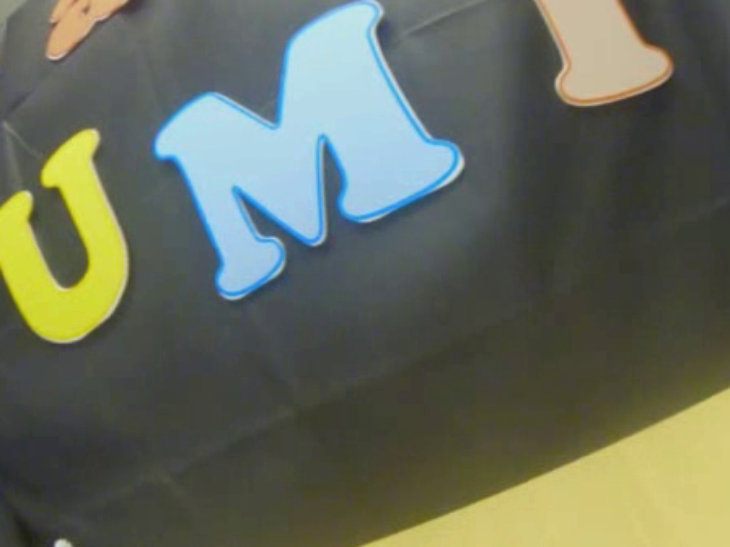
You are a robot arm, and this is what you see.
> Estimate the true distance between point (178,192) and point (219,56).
around 0.214 m
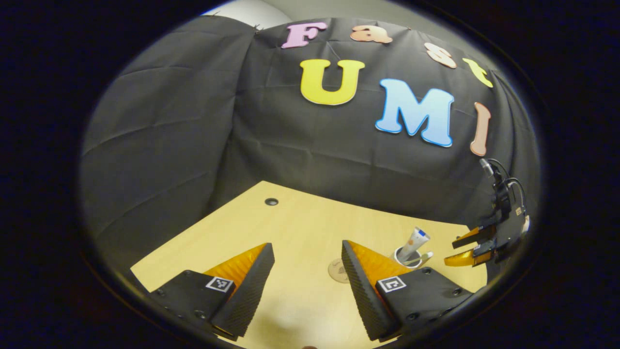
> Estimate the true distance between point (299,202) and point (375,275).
around 0.618 m
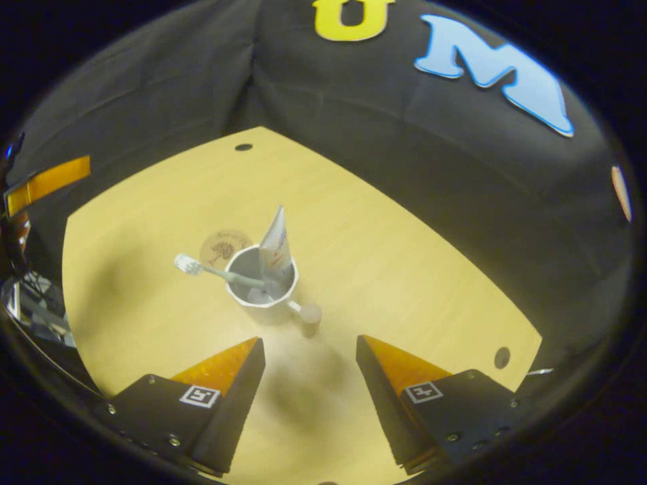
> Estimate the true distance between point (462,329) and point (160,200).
around 0.653 m
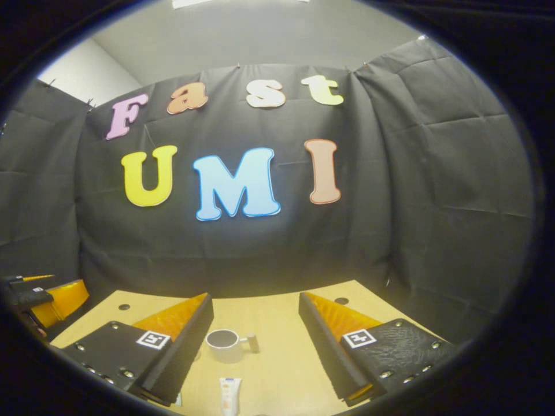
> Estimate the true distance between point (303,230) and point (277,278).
around 0.272 m
